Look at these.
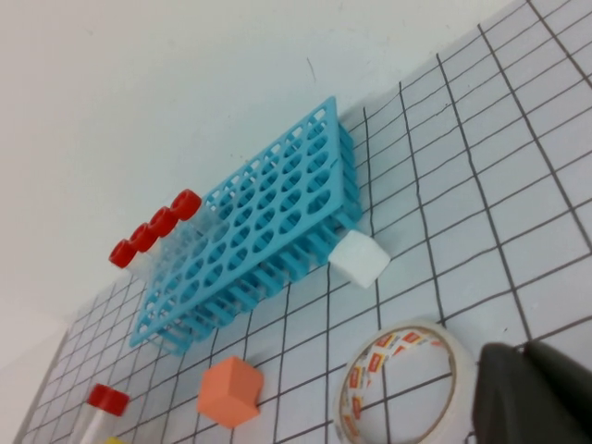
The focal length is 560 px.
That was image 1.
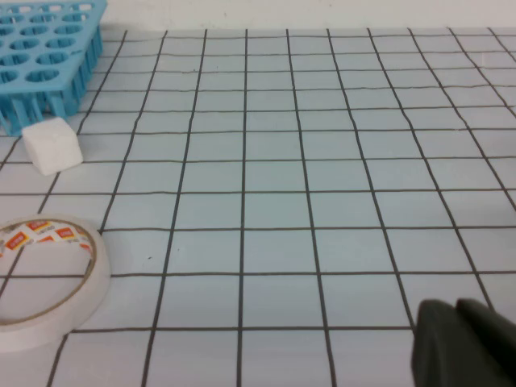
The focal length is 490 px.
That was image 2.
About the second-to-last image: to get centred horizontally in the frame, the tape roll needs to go left.
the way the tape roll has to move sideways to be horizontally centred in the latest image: right.
